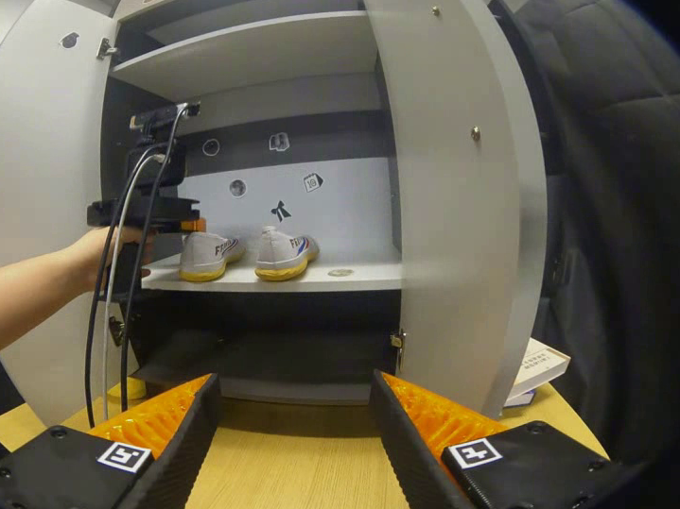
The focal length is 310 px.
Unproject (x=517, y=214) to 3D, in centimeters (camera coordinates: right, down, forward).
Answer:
(7.7, -1.9, 11.2)

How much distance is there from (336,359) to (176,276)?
0.329 m

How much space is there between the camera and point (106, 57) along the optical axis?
0.300m

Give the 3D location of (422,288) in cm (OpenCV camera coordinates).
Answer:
(8.2, 3.8, 29.0)

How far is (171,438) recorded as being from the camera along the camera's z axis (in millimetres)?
74

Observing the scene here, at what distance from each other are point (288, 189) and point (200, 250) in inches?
11.26

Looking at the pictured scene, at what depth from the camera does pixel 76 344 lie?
35.1 cm

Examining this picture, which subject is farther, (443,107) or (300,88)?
(300,88)

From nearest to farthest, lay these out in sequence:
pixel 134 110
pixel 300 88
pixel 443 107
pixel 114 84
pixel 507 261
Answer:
pixel 507 261 → pixel 443 107 → pixel 114 84 → pixel 134 110 → pixel 300 88

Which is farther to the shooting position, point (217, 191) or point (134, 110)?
point (217, 191)

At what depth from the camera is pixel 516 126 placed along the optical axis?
10.1 cm

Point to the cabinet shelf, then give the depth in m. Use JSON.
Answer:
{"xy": [349, 276], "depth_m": 0.409}

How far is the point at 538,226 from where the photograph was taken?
0.111 metres

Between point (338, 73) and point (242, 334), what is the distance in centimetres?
68.8

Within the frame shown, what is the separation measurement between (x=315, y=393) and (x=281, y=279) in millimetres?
221

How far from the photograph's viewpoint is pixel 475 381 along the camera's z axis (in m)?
0.158

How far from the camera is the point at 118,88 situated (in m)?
0.370

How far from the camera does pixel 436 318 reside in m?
0.245
